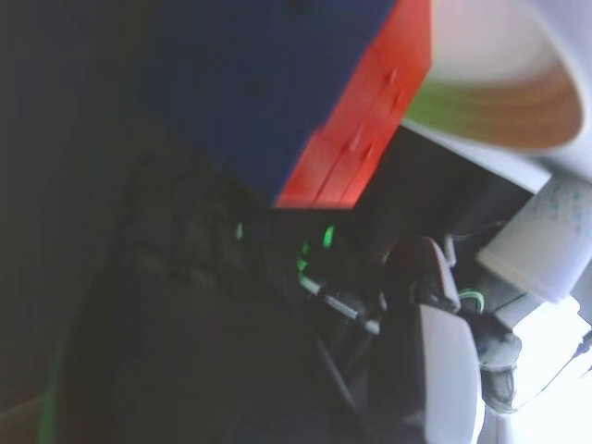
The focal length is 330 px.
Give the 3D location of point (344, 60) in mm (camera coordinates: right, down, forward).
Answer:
(13, -62, 103)

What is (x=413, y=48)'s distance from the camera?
133 millimetres

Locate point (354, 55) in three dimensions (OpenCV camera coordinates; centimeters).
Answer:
(1.6, -6.3, 10.1)

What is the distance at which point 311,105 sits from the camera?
0.109m

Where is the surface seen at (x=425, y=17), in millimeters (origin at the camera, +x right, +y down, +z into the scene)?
(50, -96, 125)

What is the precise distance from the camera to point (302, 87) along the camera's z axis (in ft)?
0.361

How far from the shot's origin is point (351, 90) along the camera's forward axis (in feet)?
0.352

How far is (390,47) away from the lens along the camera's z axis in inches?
4.42

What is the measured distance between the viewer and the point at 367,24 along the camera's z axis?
9.8 cm

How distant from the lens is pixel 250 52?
0.393 feet

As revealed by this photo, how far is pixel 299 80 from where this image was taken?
4.35 inches

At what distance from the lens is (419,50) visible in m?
0.142
